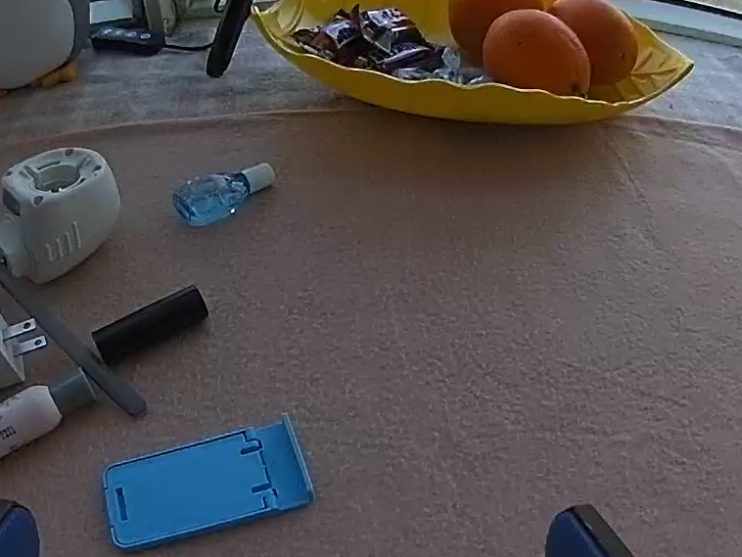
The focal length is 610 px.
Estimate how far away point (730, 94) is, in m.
0.399
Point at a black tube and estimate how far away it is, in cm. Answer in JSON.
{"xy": [155, 316], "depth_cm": 26.0}
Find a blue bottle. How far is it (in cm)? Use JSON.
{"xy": [213, 196], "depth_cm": 30.6}
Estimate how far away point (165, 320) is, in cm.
26.1
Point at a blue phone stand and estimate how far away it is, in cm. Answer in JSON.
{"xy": [208, 483], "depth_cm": 22.3}
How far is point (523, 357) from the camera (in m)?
0.252
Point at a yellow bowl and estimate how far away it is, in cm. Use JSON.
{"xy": [483, 97], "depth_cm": 29.5}
